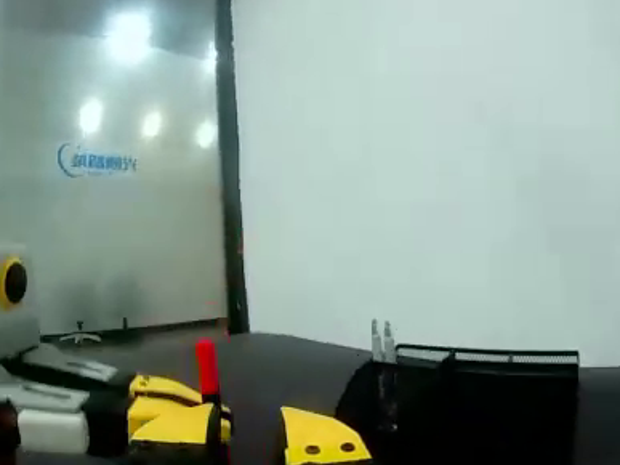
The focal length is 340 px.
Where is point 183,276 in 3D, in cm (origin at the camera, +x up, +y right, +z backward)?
(-13.1, -37.7, -95.9)

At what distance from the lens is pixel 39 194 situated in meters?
0.68

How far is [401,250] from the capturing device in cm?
68.3

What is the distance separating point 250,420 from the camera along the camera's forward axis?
0.39 meters

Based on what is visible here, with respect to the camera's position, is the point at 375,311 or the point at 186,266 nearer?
the point at 375,311

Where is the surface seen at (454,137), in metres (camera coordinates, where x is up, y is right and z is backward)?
(0.182, 0.281, -0.592)

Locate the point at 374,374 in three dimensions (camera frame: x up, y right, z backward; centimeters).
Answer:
(-14.5, 7.1, -32.7)

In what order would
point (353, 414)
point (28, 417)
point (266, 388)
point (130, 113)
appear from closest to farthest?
point (28, 417), point (353, 414), point (266, 388), point (130, 113)

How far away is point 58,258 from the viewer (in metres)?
0.70

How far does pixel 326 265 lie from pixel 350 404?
0.53 m

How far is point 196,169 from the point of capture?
1.03 m

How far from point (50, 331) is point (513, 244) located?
1058 mm

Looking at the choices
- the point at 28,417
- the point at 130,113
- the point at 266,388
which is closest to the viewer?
the point at 28,417

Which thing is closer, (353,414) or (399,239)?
(353,414)

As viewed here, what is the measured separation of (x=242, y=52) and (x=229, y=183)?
496 millimetres

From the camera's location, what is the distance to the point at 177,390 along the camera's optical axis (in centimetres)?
15.5

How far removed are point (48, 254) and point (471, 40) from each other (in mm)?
1096

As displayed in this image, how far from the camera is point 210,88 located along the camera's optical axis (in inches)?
43.01

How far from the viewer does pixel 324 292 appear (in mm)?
830

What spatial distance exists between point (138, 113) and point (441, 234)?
89.9 cm

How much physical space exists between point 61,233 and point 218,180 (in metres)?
0.53

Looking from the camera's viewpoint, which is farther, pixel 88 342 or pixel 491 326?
pixel 88 342

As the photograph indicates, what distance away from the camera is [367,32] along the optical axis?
0.71 meters
